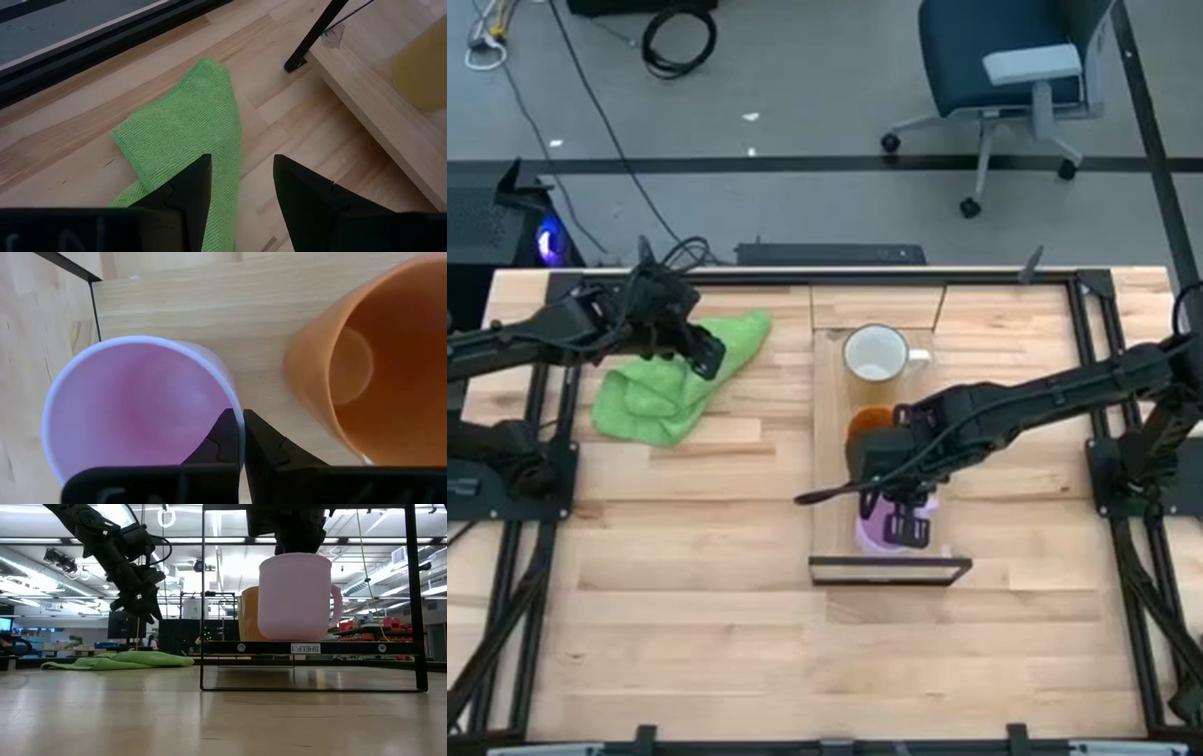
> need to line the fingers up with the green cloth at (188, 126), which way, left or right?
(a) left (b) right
a
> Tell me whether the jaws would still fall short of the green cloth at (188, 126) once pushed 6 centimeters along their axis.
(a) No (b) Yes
b
